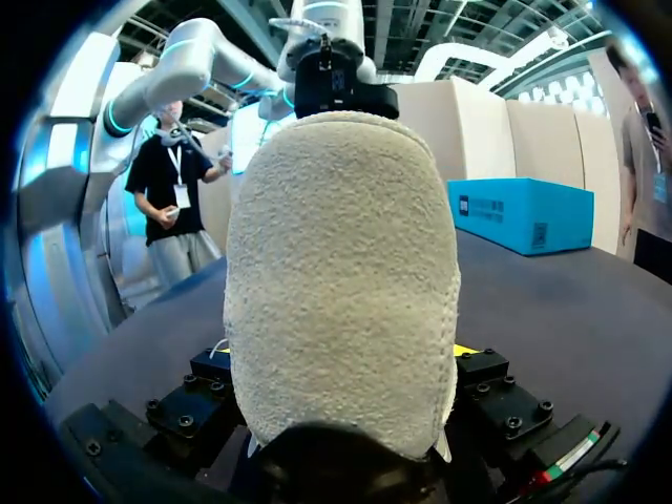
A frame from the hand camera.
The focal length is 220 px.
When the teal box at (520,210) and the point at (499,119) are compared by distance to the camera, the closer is the teal box at (520,210).
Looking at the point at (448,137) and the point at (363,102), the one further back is the point at (448,137).
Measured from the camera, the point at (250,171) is 59 mm away.
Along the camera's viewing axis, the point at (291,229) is 54 mm out.
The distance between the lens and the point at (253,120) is 1518 mm.
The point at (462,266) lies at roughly 306 mm from the camera.
